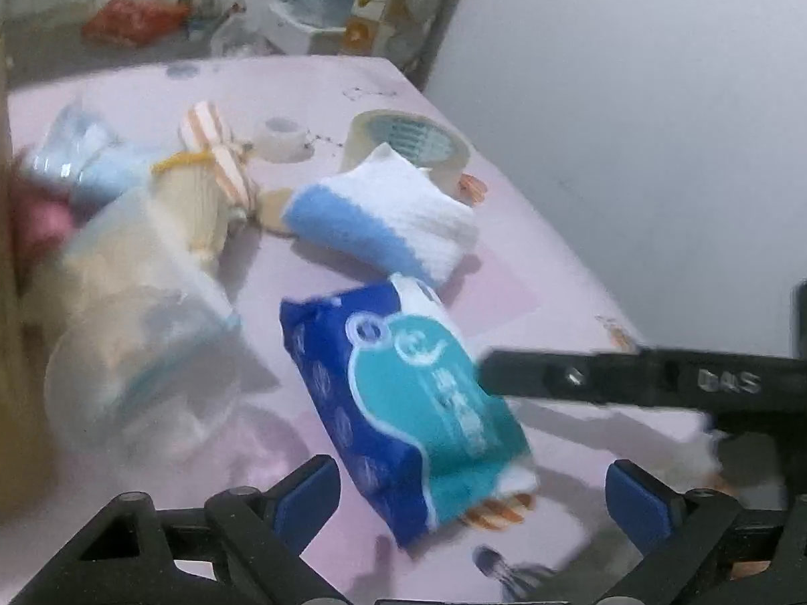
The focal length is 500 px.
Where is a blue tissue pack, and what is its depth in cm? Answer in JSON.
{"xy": [425, 443], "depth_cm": 19.6}
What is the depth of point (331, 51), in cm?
101.3
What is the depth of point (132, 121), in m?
0.341
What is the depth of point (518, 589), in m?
0.225
